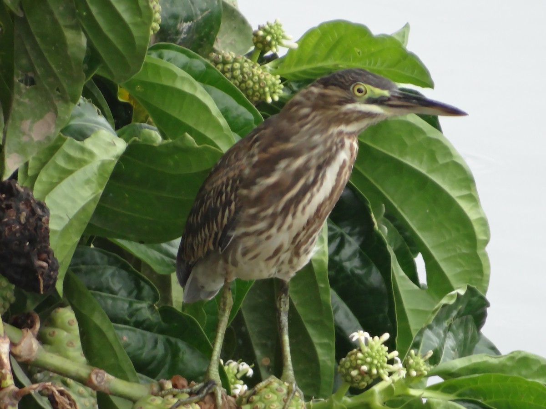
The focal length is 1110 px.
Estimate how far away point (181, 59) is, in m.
0.846
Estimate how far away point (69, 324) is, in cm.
68.2
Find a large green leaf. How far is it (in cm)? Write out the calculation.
Location: (427, 200)
Endpoints: (380, 123), (483, 291)
Size in the image = √((483 - 380)² + (291 - 123)²) = 197 px
Real size ≈ 16.4 cm
Distance = focal length · real size / size in the image = 1110 · 16.4 / 197 = 92.4 cm
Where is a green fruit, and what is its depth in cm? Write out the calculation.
Location: (248, 77)
Endpoints: (210, 53), (278, 96)
Size in the image = √((278 - 210)² + (96 - 53)²) = 80 px
Real size ≈ 6.5 cm
Distance = focal length · real size / size in the image = 1110 · 6.5 / 80 = 90.2 cm
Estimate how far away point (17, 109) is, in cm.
68.3
